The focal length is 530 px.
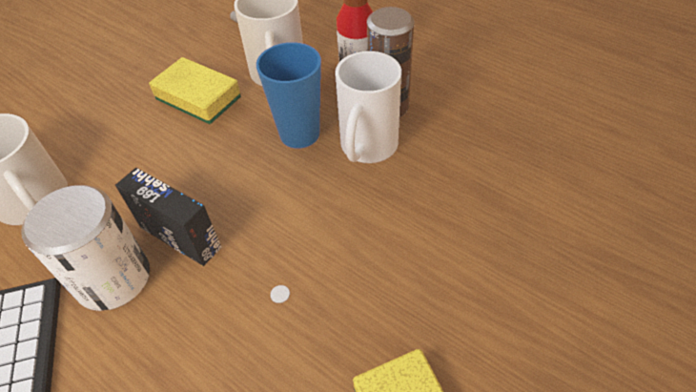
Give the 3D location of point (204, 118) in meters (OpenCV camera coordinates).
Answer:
(-0.182, -0.099, 0.687)

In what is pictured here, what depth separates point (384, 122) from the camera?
0.593m

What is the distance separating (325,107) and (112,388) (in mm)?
403

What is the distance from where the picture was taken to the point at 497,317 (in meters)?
0.510

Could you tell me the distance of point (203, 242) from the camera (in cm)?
54.1

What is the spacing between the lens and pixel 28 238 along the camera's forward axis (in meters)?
0.456

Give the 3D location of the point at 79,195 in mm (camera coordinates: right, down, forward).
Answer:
(-237, -1, 483)

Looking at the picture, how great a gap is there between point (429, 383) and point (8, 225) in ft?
1.593

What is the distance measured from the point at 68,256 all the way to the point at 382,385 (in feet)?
0.931

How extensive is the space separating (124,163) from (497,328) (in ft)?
1.537

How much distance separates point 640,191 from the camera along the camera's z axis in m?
0.596

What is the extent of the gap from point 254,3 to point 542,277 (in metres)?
0.495

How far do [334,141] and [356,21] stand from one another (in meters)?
0.150

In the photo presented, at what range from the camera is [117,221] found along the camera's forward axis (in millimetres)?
486

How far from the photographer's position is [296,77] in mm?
640

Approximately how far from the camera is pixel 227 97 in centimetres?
69.7

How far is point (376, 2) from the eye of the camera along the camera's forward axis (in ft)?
2.800

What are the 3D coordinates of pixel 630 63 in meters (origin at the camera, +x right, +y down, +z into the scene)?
(0.399, -0.187, 0.736)
